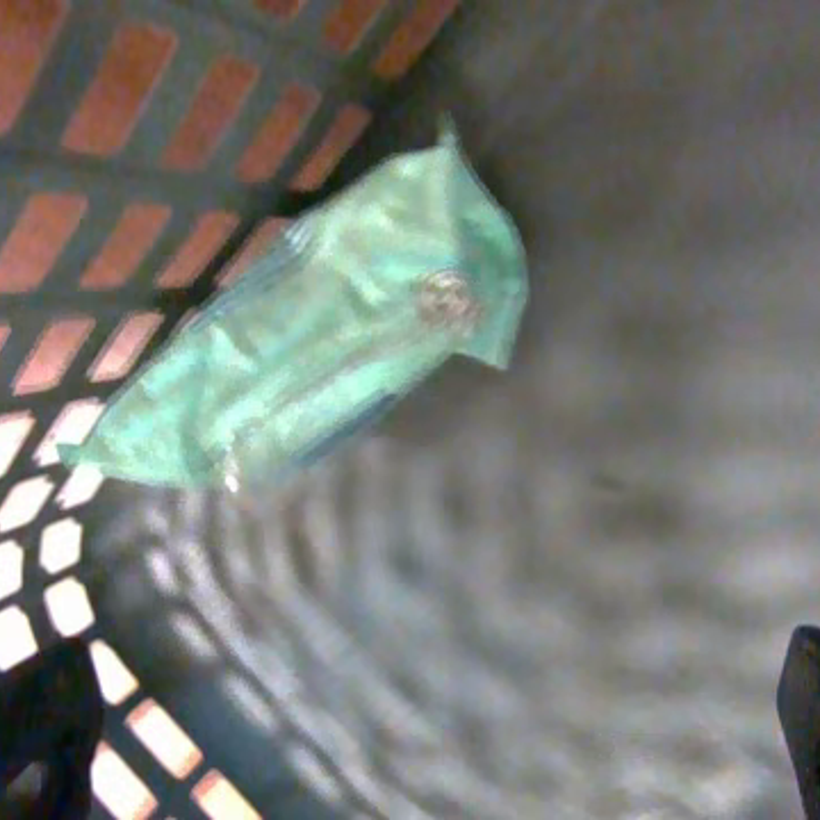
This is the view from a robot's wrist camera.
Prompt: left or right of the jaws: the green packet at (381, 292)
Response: Left

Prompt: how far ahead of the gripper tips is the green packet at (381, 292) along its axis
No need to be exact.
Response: 10cm

